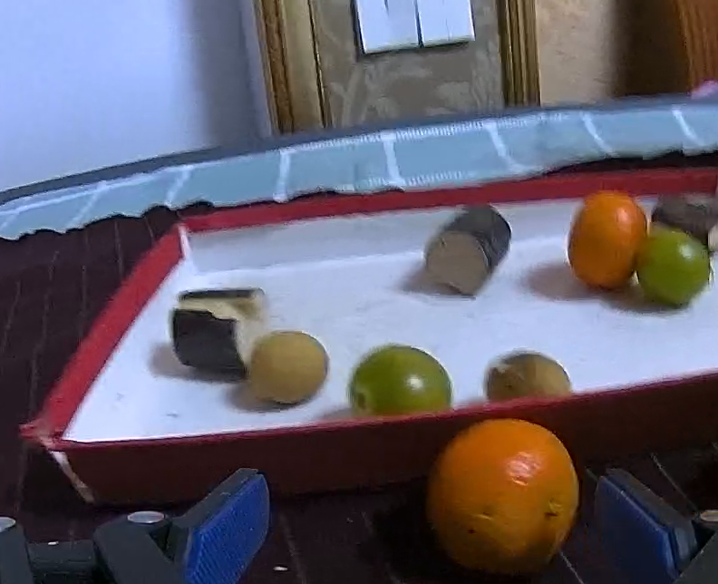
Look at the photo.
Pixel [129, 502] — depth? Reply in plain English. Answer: The depth of pixel [129, 502] is 8.4 inches.
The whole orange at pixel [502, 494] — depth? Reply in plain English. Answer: The depth of the whole orange at pixel [502, 494] is 6.1 inches.
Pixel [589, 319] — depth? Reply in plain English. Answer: The depth of pixel [589, 319] is 11.2 inches.
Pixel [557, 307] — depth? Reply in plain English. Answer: The depth of pixel [557, 307] is 11.7 inches.
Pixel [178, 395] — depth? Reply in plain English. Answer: The depth of pixel [178, 395] is 10.7 inches.
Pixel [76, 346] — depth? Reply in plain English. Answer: The depth of pixel [76, 346] is 12.9 inches.
